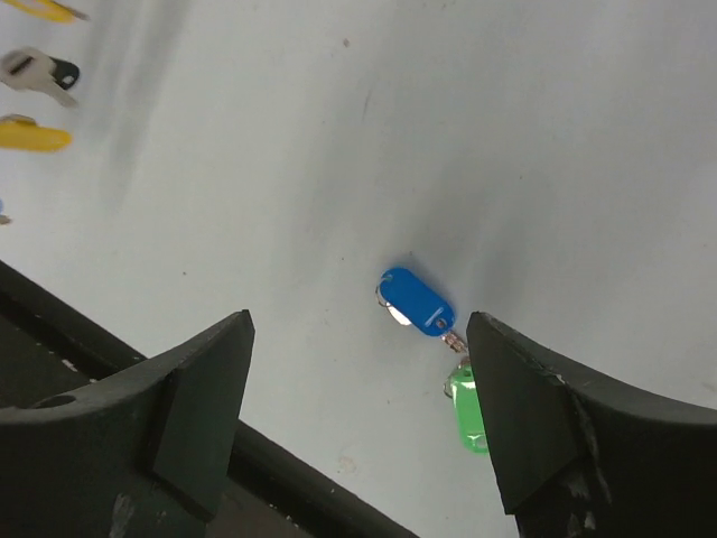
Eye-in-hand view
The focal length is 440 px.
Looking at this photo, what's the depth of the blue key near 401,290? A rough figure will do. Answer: Roughly 250 mm.
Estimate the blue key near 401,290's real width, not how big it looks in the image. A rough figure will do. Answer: Roughly 20 mm.
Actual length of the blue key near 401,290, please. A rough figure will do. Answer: Roughly 49 mm.
